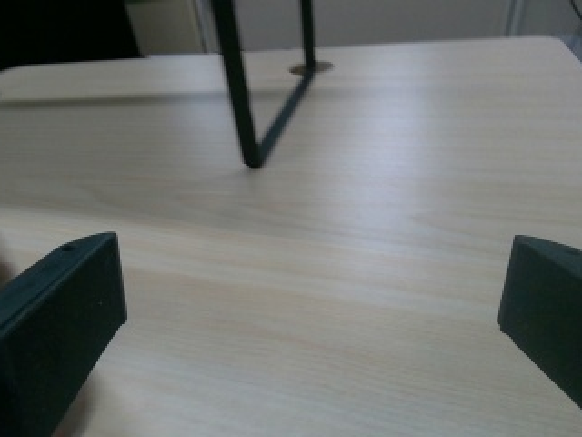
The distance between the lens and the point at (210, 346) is 0.182 metres.
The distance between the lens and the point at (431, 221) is 0.242 metres.
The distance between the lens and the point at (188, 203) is 0.292 metres.
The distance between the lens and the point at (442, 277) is 0.206 metres.
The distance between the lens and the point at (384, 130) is 0.351 metres.
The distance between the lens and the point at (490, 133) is 0.327 metres.
